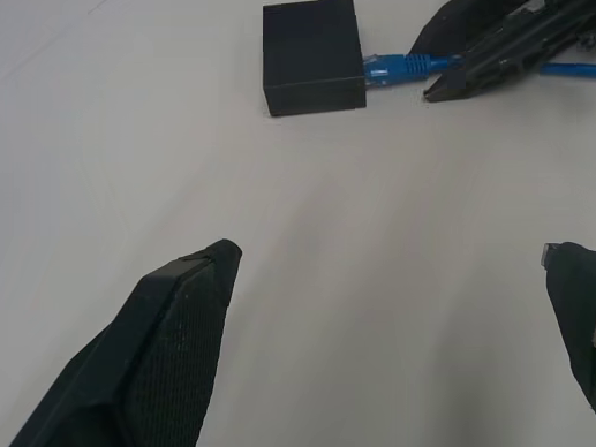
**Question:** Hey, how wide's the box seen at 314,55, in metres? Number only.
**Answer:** 0.044

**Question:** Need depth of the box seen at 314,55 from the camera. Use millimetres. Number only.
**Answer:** 204

